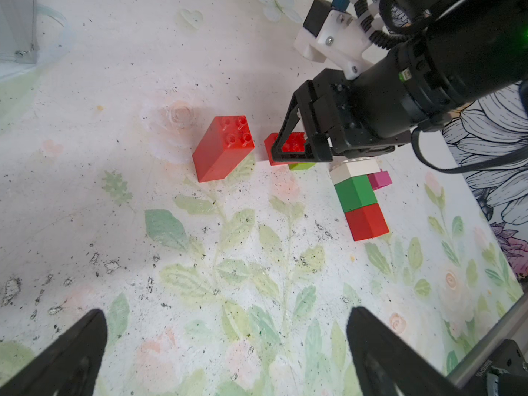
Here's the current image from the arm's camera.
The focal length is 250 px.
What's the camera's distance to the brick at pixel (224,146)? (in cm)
21.6 cm
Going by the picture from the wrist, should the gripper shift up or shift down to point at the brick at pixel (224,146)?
up
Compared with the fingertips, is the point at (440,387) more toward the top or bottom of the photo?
bottom
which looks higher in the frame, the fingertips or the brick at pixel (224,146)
the brick at pixel (224,146)
